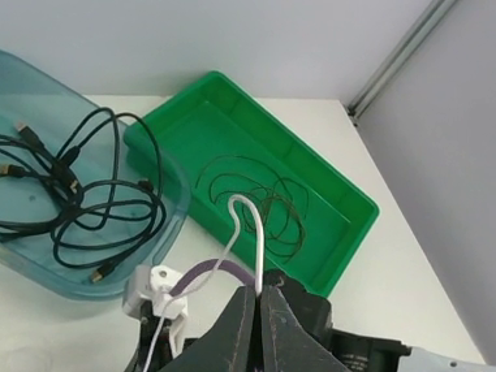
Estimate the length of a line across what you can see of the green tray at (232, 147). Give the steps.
Actual size: about 37.3 cm
Edge pixels: (161, 106), (346, 264)
Size in pixels = sqrt((346 - 161)^2 + (264 - 106)^2) = 243 px
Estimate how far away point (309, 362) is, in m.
0.089
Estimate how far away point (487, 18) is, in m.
0.867
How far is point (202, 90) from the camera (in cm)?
86.2
